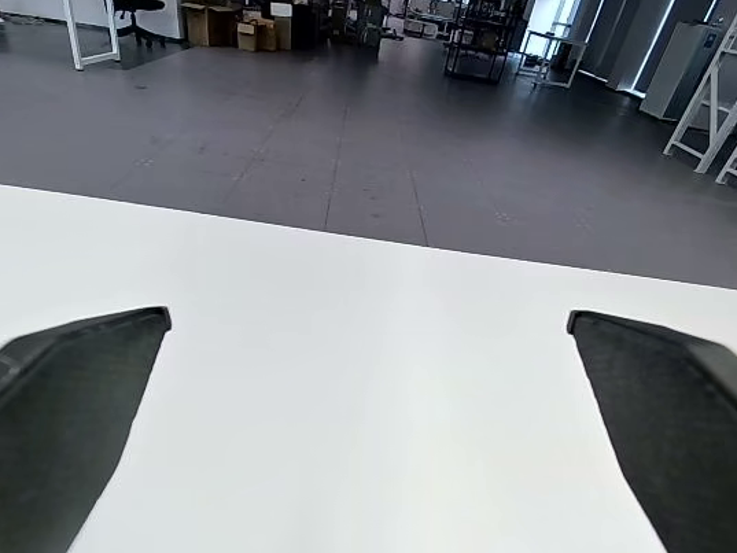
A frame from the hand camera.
I'd like the distance from the camera to the spot at (x=50, y=542). Measure in centimetres. Round it.
=> approx. 6 cm
I'd like the distance from the camera to the spot at (x=153, y=227). Measure in centimetres. Round it.
=> approx. 38 cm
I'd like the distance from the camera to the spot at (x=238, y=261). Measure in centimetres. Round it.
=> approx. 36 cm
I'd like the distance from the camera to the spot at (x=238, y=505). Measure in centimetres. Round it.
=> approx. 20 cm
